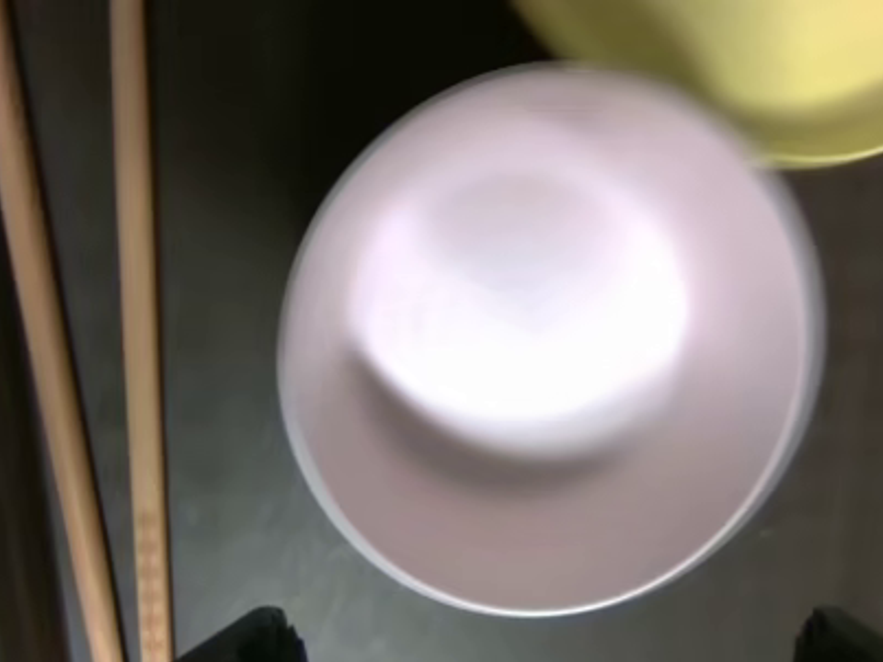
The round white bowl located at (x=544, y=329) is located 4.4 inches from the end effector's fingertips.
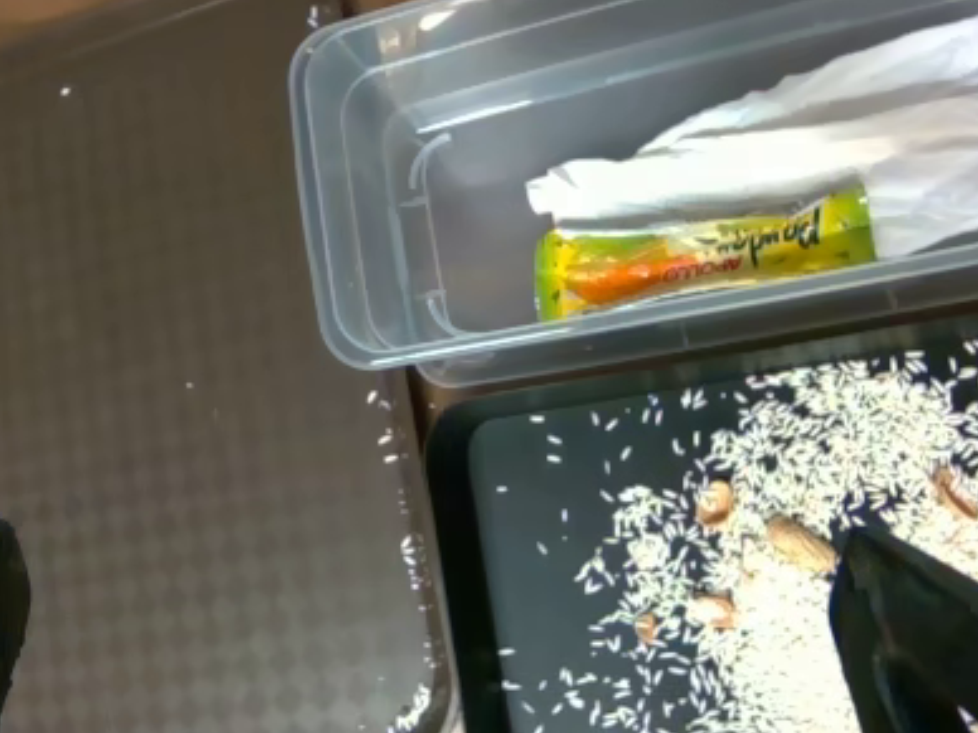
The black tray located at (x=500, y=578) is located 11.3 inches from the end effector's fingertips.
